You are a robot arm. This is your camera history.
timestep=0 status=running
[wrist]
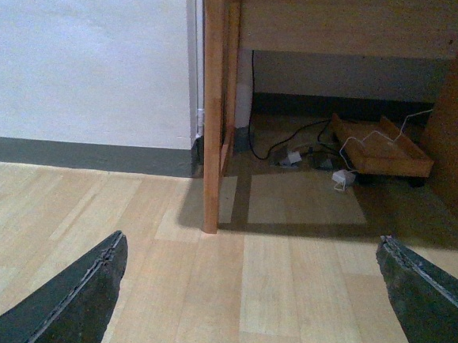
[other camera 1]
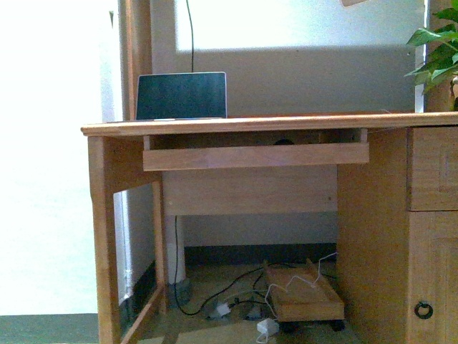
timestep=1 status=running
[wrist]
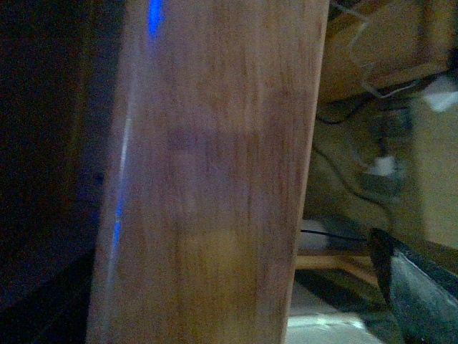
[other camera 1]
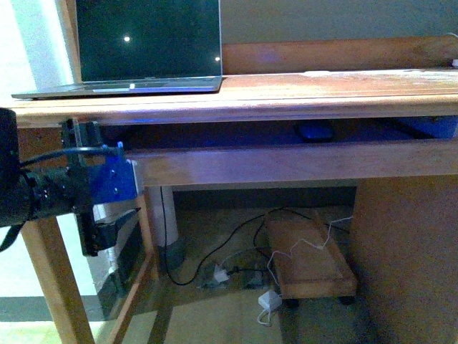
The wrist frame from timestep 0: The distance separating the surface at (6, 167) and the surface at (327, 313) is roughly 1.130 m.
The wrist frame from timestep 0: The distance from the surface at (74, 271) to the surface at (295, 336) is 0.620 m.
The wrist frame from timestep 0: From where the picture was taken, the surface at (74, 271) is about 0.076 m away.
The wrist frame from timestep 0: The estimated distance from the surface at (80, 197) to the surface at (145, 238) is 0.292 m.
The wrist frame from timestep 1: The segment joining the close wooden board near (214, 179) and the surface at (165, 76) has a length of 0.026 m.
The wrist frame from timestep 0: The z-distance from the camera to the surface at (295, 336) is 0.597 m.
